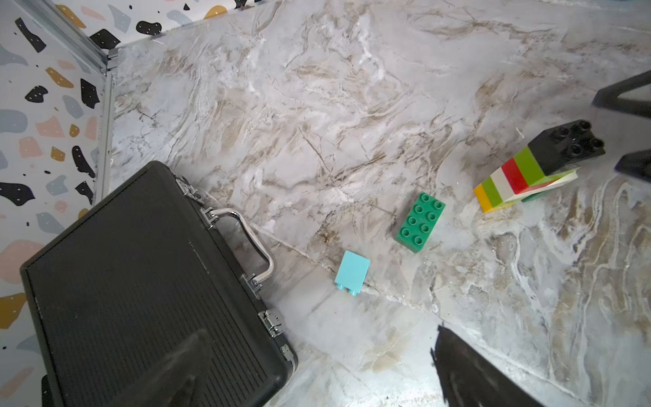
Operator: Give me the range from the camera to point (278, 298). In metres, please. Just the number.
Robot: 0.28
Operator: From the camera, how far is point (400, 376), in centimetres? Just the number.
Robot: 25
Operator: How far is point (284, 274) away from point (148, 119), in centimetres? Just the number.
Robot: 35
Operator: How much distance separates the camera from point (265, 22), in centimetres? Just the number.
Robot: 43
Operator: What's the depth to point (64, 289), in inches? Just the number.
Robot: 10
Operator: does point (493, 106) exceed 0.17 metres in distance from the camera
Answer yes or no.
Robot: Yes
